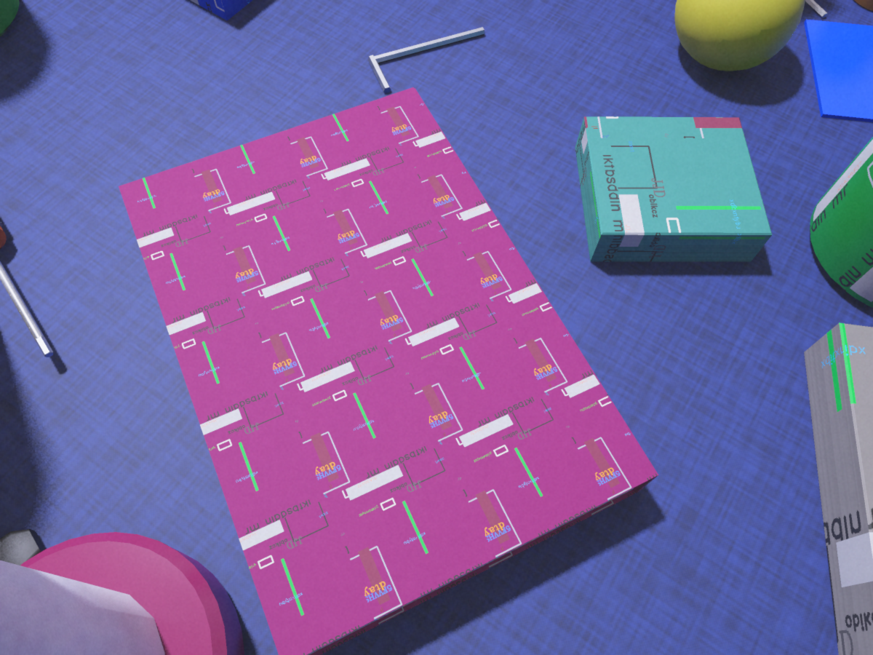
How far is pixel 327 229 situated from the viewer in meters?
0.327

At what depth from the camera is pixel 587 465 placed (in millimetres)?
278

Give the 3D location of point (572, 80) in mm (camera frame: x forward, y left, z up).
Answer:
(416, -82, 150)

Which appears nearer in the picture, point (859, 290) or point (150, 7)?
point (859, 290)

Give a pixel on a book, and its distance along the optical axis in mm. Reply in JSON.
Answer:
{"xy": [372, 368], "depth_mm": 295}

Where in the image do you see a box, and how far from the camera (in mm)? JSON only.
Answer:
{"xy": [669, 190], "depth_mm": 347}

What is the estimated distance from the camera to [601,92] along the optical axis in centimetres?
41.2

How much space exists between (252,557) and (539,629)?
0.118 meters

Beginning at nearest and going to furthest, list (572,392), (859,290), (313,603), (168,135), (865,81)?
(313,603)
(572,392)
(859,290)
(168,135)
(865,81)

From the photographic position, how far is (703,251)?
349 mm

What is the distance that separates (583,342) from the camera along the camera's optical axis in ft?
1.102

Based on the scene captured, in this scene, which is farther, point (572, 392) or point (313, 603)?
point (572, 392)

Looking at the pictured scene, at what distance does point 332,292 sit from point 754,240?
0.210 m

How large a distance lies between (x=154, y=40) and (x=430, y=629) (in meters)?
0.376

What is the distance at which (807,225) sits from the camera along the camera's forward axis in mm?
370

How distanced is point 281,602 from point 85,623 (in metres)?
0.077

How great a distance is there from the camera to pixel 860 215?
0.319 metres

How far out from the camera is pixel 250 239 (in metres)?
0.324

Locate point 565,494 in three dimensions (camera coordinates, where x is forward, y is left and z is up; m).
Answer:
(0.272, -0.051, -0.066)
